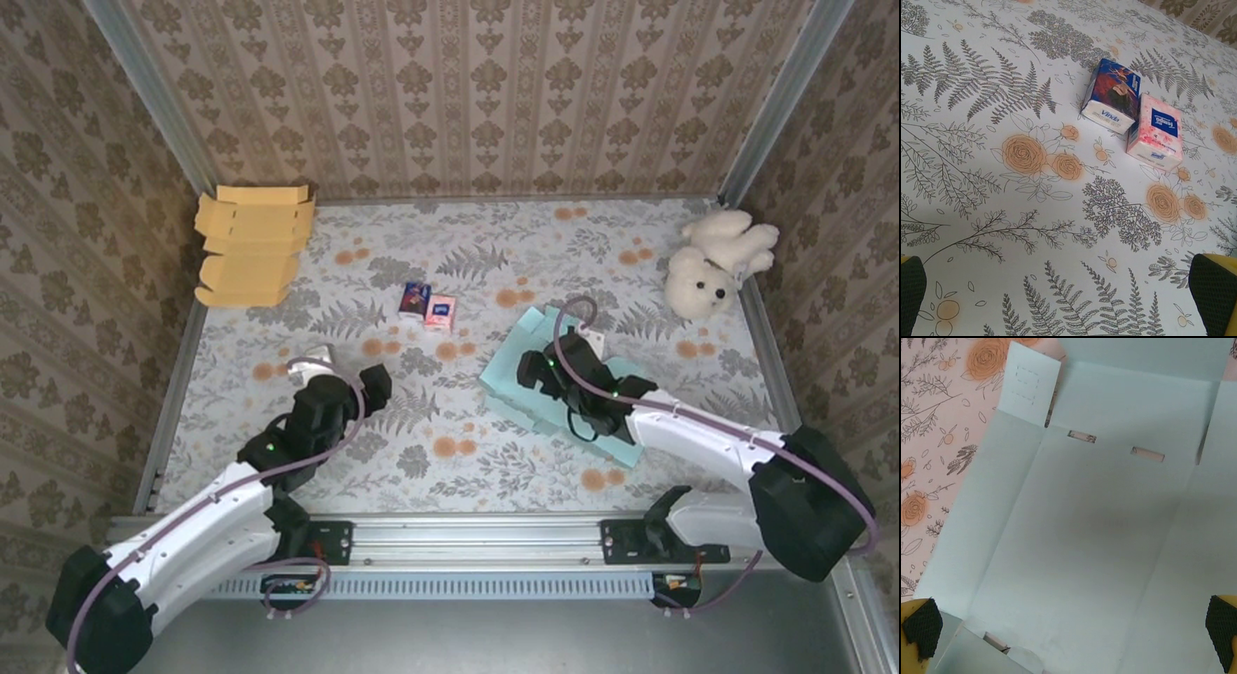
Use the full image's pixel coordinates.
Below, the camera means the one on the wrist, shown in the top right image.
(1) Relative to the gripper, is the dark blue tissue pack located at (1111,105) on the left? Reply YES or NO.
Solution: NO.
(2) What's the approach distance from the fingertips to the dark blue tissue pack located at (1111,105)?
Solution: 0.200 meters.
